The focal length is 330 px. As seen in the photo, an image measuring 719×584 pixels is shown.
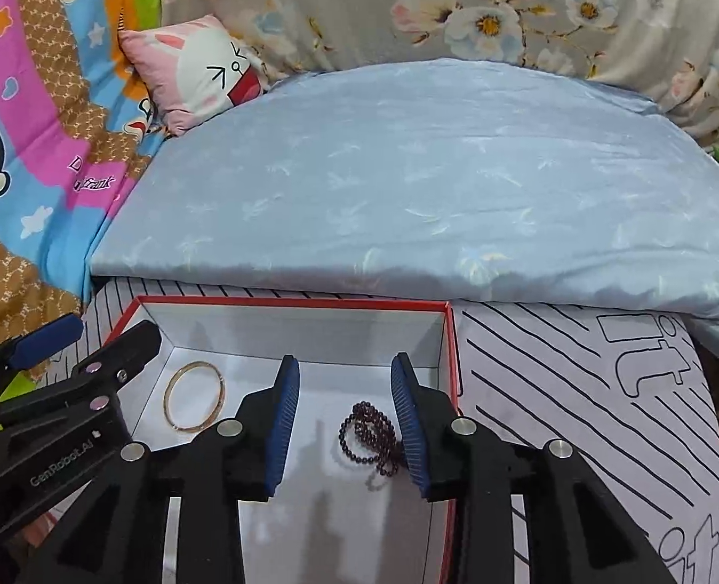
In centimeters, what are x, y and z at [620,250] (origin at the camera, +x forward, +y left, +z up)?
(22.8, -23.7, 3.5)

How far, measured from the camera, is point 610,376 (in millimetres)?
185

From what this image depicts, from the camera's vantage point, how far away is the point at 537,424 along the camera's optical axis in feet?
0.575

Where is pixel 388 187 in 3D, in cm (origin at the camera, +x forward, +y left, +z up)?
(33.0, -3.1, 10.8)

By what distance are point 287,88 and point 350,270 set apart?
2.522ft

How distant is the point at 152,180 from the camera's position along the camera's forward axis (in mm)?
458

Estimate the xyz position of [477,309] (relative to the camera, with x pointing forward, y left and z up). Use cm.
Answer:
(24.7, -9.2, -1.4)

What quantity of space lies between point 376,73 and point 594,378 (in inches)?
33.25

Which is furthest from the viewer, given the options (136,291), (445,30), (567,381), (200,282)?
(445,30)

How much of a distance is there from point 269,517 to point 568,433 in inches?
7.48

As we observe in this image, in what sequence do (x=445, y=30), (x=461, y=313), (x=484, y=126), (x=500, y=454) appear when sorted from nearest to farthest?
(x=500, y=454) < (x=461, y=313) < (x=484, y=126) < (x=445, y=30)

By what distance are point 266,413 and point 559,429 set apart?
0.598ft

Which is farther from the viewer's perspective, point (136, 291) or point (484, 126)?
point (484, 126)

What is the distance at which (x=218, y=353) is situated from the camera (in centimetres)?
24.6

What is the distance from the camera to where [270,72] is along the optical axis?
32.85 inches

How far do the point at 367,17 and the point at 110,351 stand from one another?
37.56 inches

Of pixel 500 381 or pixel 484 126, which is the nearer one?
pixel 500 381

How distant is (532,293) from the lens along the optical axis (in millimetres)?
229

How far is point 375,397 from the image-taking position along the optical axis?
0.210 metres

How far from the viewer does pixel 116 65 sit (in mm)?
487

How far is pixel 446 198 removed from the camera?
30.3 centimetres

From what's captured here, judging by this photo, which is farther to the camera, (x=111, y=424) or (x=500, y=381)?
(x=500, y=381)

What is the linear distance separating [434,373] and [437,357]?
0.047 feet
